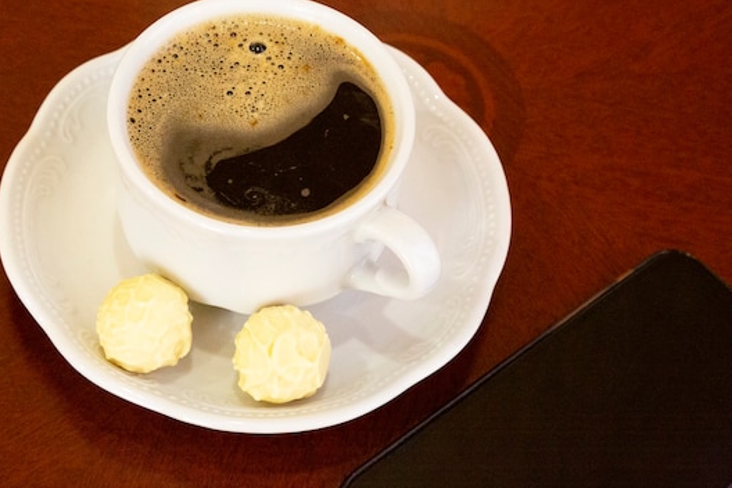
- The white coffee cup at (x=284, y=246) width? A rough figure will do.
- Approximately 85 millimeters.
- Do you know how wide the black coffee at (x=258, y=118) is? A rough figure will do.
- Approximately 75 millimeters.
- Kindly provide the distance between the white candy at (x=144, y=323) and the black coffee at (x=258, y=118). A rough figure will do.
- Approximately 74 millimeters.
- Please work out how wide the white saucer is. A rough figure will do.
- Approximately 142 millimeters.
